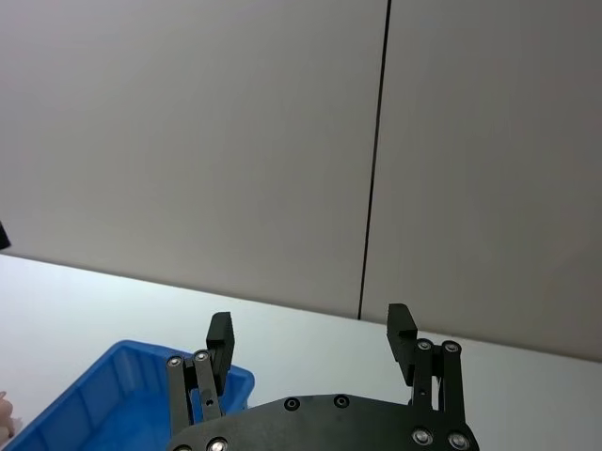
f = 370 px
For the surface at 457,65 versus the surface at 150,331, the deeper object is the surface at 150,331.
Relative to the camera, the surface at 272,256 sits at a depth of 589 mm.
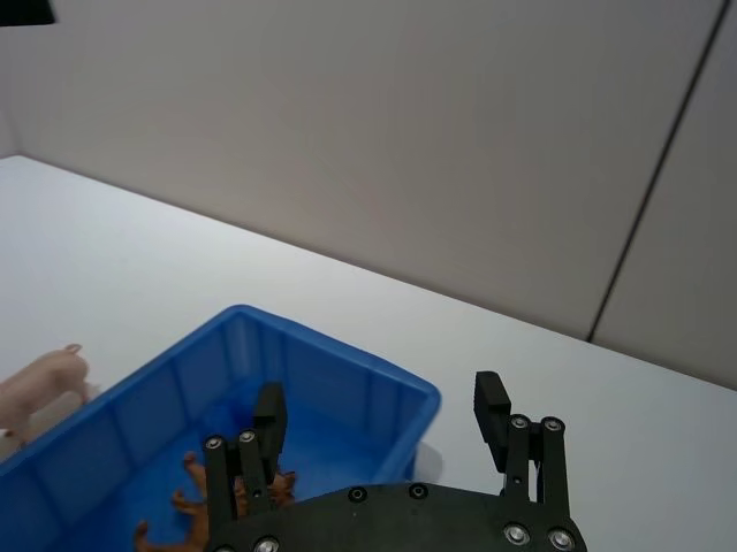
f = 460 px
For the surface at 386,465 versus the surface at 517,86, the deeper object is the surface at 517,86.
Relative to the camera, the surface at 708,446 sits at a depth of 348 mm.
